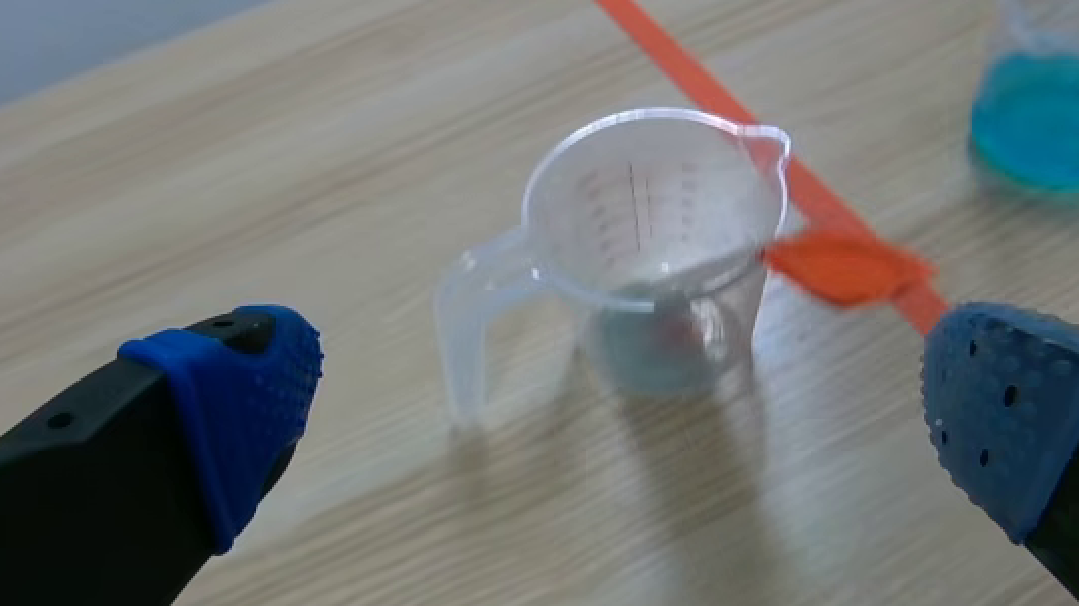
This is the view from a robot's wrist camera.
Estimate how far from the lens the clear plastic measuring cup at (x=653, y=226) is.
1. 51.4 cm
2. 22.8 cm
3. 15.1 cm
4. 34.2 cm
4
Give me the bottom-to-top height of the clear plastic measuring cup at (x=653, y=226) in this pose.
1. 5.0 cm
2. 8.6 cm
2
